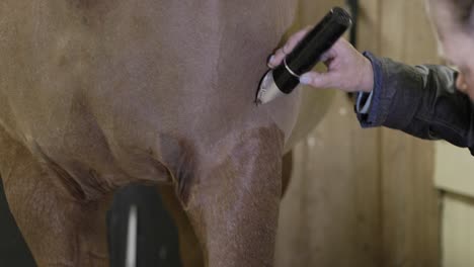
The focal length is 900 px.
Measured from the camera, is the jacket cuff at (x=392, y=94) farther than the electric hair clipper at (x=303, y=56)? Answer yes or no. yes
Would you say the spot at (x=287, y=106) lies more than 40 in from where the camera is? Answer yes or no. yes
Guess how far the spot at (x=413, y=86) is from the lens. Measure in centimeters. The spot at (x=413, y=86) lies at roughly 153.2 cm from the camera.
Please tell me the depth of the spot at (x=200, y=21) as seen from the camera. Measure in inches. The range from the camera to the spot at (x=200, y=21) is 47.7 in.
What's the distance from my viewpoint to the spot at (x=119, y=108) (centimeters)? The range from the camera to the spot at (x=119, y=108) is 122.8 cm.
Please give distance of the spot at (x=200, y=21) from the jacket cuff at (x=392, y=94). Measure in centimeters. The distance from the spot at (x=200, y=21) to the jacket cuff at (x=392, y=94) is 42.9 cm.
